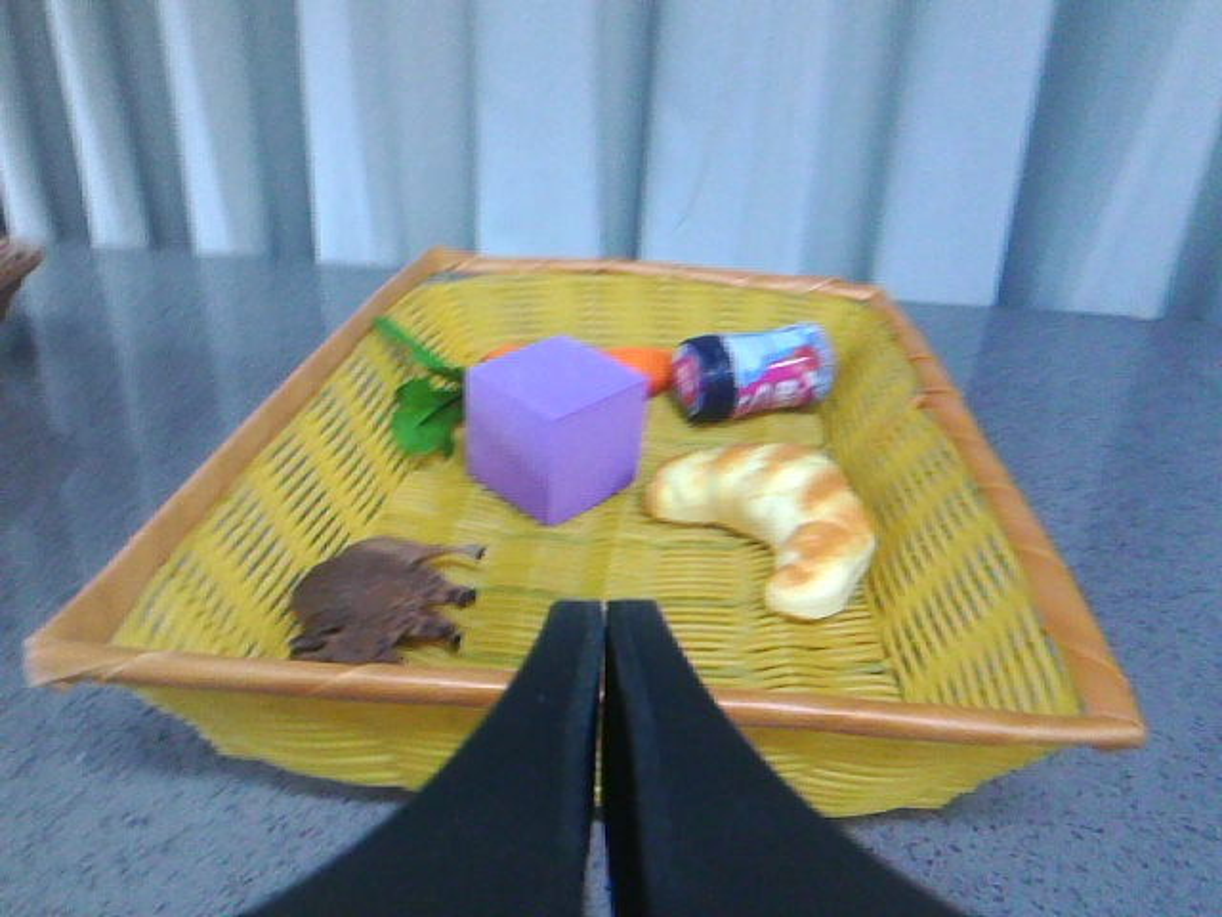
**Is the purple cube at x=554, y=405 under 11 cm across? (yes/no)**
yes

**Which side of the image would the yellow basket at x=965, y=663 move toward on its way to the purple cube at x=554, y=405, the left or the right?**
left

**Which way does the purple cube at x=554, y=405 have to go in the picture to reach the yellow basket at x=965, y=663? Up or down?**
down

